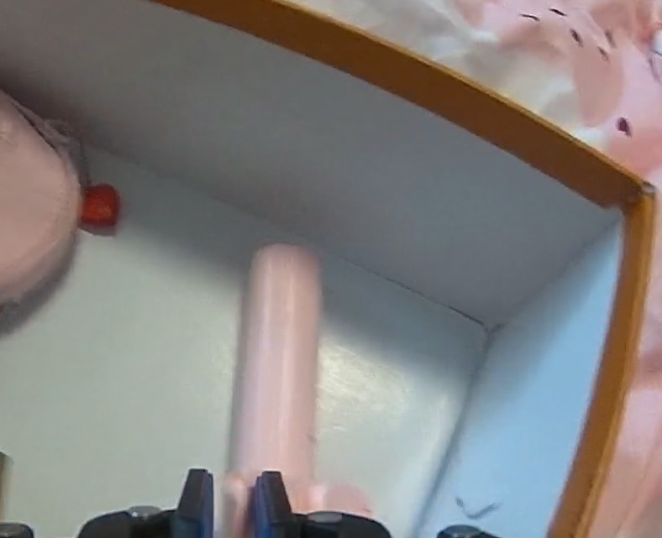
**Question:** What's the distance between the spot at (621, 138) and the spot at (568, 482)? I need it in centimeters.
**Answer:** 25 cm

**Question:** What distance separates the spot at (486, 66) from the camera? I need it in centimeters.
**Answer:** 31 cm

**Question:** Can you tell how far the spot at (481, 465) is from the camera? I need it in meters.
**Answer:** 0.20 m

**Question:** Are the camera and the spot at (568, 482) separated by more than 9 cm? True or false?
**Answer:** true

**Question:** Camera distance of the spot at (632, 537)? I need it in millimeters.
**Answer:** 248 mm

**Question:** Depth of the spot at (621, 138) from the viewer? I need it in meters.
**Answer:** 0.33 m

